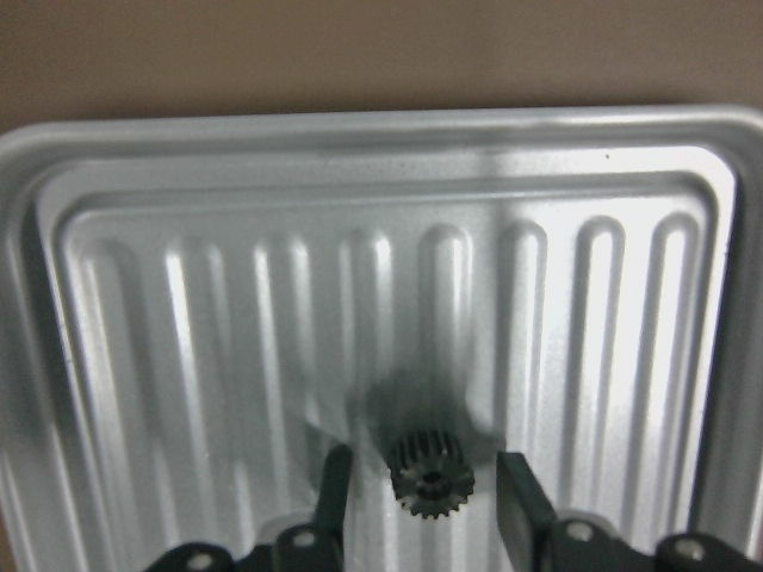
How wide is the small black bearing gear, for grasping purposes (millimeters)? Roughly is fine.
21 mm.
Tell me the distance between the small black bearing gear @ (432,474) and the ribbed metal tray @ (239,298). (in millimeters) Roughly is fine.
68 mm.
